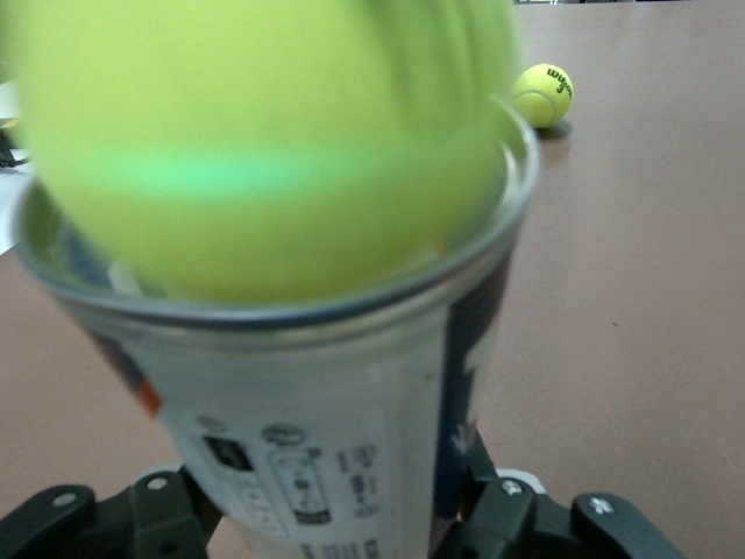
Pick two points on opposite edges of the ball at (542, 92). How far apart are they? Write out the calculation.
True size: about 6.6 cm
Edge pixels: (523, 73), (564, 115)
Size in the image = sqrt((564 - 523)^2 + (115 - 73)^2) = 59 px
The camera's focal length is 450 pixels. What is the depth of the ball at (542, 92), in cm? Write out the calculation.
Distance = focal length * true size / size in the image = 450 * 6.6 / 59 = 50.3 cm
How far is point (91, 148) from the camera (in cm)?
9.9
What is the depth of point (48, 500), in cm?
10.1
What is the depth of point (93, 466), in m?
0.274
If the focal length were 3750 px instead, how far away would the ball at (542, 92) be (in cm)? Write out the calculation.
Distance = focal length * true size / size in the image = 3750 * 6.6 / 59 = 419.5 cm
